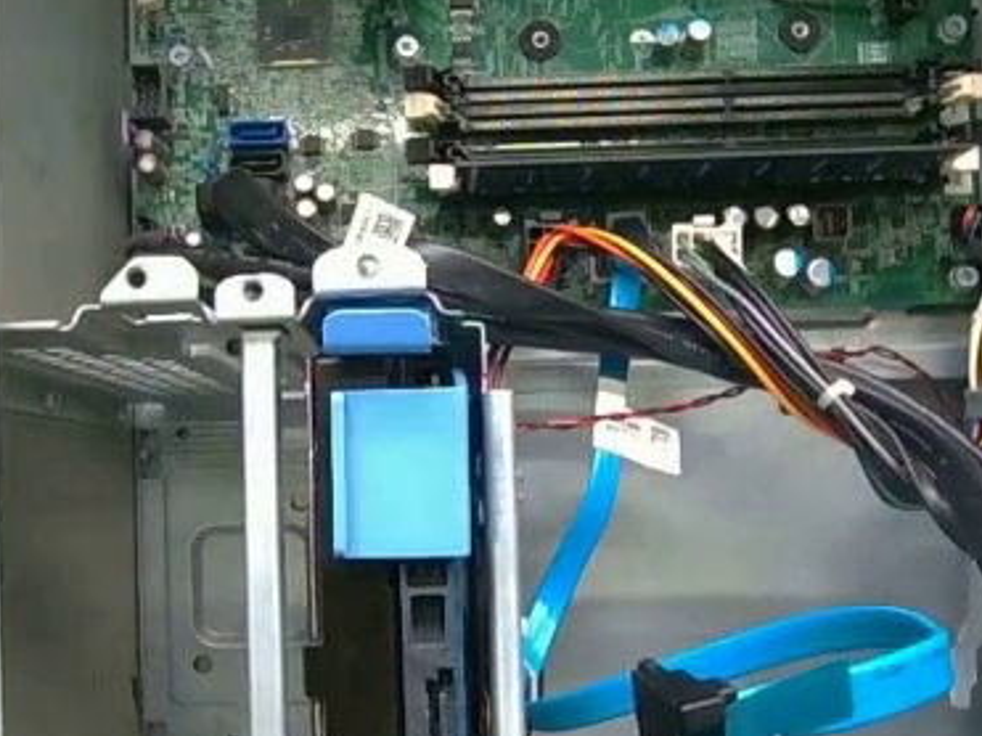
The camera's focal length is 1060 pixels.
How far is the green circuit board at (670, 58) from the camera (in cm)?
30.6
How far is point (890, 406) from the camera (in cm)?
24.2
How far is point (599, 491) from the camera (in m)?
0.247
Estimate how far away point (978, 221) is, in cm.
28.7
